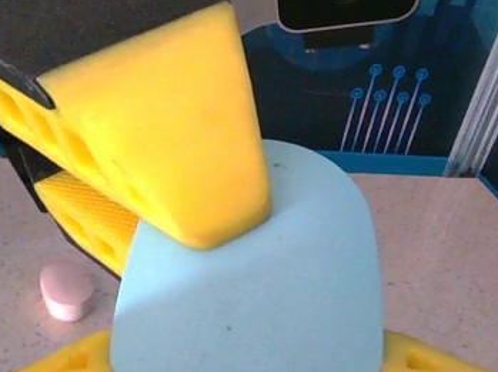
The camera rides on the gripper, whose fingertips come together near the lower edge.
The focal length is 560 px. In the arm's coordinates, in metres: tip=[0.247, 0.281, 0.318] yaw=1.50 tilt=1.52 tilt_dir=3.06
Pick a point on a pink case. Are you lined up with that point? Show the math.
Pink case: pixel (64, 291)
Spot straight below the gripper: (250, 368)
Offset right in the image: about -0.105 m
Offset up in the image: about 0.297 m
Image right, in the arm's axes = (cos(yaw), sin(yaw)) = (cos(1.50), sin(1.50)) = (0.071, 0.997)
Image up, in the arm's axes = (-sin(yaw), cos(yaw)) = (-0.997, 0.071)
Move = offset right * image right + offset up * image up = -0.105 * (0.071, 0.997) + 0.297 * (-0.997, 0.071) = (-0.304, -0.084) m
Goal = tip + move = (0.247, 0.281) + (-0.304, -0.084) = (-0.057, 0.197) m
Distance to move = sqrt((-0.304)^2 + (-0.084)^2) = 0.315 m
Lined up (within 0.02 m)? 0.315 >= 0.02, so no
